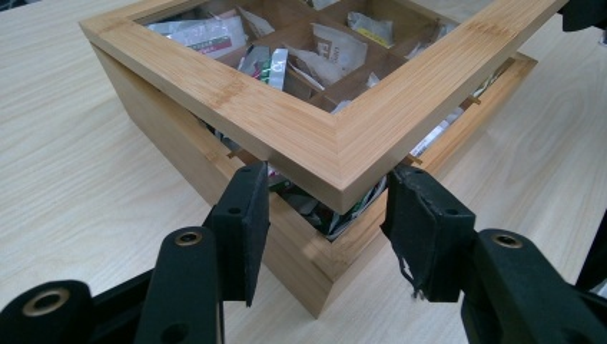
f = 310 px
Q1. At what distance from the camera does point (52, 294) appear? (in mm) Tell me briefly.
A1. The estimated depth of point (52, 294) from the camera is 55 mm.

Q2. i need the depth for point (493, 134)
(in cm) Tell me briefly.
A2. The estimated depth of point (493, 134) from the camera is 28.4 cm.

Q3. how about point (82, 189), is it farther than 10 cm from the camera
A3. yes

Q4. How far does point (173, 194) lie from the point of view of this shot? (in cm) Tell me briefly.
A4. The distance between the lens and point (173, 194) is 23.0 cm.

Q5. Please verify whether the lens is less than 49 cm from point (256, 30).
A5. yes

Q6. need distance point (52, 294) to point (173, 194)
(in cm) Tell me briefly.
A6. A string stretched from point (52, 294) to point (173, 194) would measure 18.3 cm.

